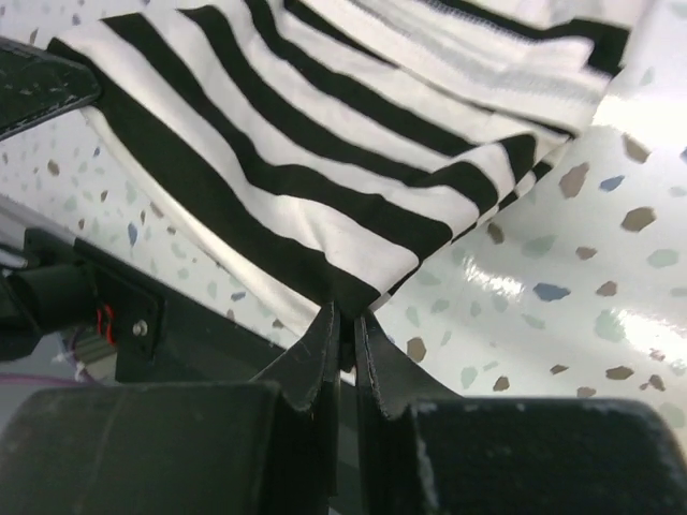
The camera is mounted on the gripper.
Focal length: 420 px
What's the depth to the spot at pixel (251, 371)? 36.2 cm.
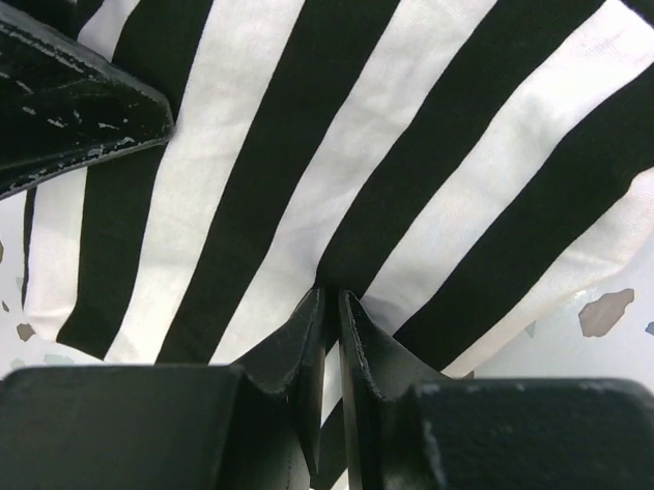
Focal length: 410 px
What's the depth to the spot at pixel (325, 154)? 13.4 cm.
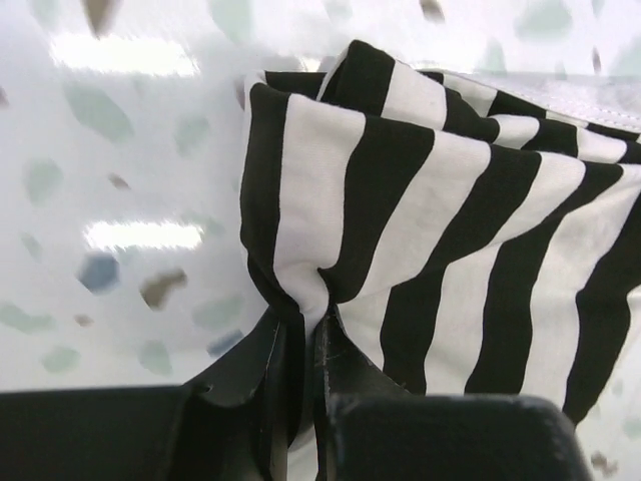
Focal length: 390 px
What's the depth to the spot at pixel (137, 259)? 13.9 cm.
